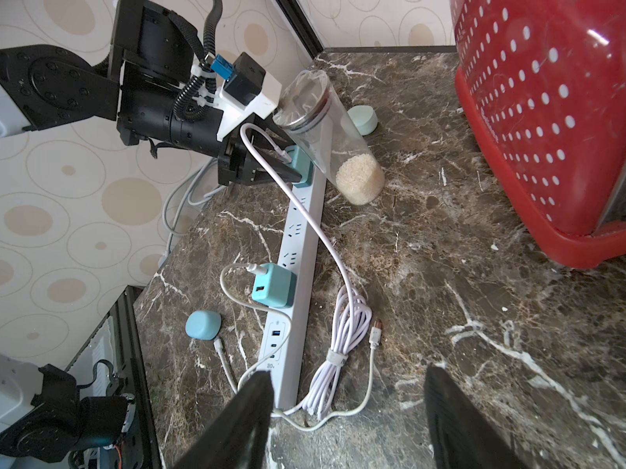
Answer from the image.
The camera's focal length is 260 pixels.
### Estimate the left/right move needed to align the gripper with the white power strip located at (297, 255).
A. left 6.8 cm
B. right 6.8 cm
A

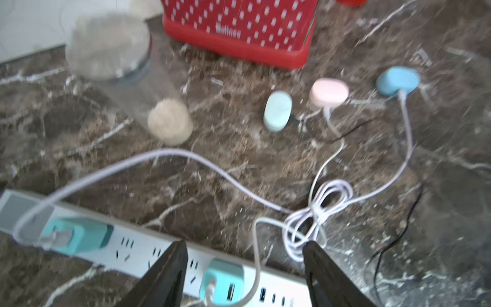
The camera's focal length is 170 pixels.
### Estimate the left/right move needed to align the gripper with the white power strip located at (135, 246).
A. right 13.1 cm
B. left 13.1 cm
B

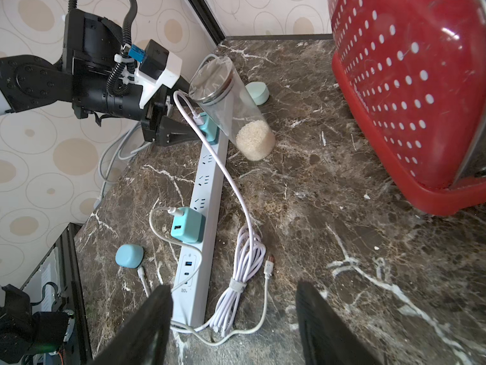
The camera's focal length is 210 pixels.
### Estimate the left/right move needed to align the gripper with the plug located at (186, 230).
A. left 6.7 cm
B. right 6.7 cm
A

